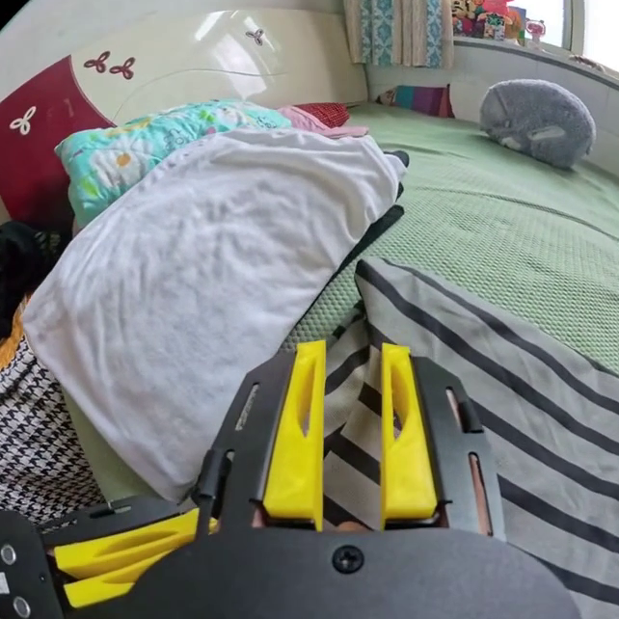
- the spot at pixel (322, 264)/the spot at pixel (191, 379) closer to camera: The spot at pixel (191, 379)
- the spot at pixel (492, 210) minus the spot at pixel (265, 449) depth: 27cm
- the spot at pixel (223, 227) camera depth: 22cm
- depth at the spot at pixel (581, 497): 8cm
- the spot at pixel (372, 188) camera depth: 22cm
